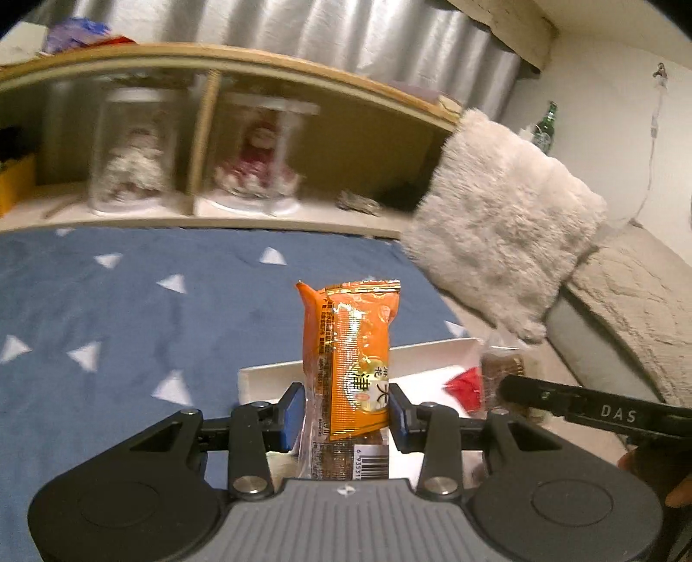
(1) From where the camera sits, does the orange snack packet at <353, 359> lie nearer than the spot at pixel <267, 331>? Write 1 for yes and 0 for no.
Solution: 1
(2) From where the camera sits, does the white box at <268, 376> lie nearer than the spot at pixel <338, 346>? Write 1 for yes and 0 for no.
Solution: 0
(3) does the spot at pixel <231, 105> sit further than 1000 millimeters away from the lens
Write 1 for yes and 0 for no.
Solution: 0
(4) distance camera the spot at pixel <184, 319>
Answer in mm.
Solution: Around 337 millimeters.
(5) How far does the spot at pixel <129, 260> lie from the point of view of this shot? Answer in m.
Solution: That's 0.36 meters.
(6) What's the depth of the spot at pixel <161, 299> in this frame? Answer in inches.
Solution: 14 inches, roughly.
